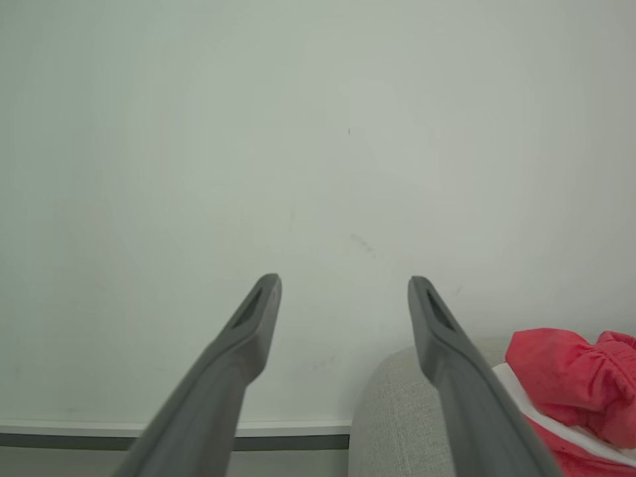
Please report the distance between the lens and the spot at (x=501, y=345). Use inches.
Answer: 14.6 in
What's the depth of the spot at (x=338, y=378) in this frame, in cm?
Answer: 57.3 cm
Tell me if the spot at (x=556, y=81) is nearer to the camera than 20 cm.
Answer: nope
